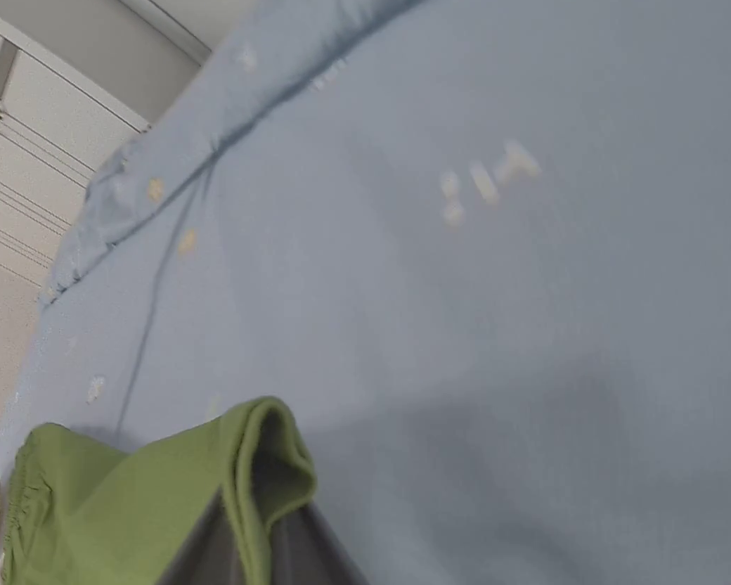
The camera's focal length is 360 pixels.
From where the picture was taken, the spot at [376, 17] is about 32.2cm away.
The estimated distance from the spot at [426, 477] to the spot at [240, 107] is 41.9cm.
Along the viewing axis, the spot at [178, 332] lies beyond the spot at [533, 105] by 9.1cm.
Looking through the camera, the spot at [426, 477] is about 12.7cm away.
In camera coordinates, the spot at [173, 323] has a depth of 28.2cm.
A straight line from the spot at [533, 105] to the spot at [318, 143] would be 16.6cm long.
The estimated depth of the spot at [318, 143] from the camera is 28.4cm.
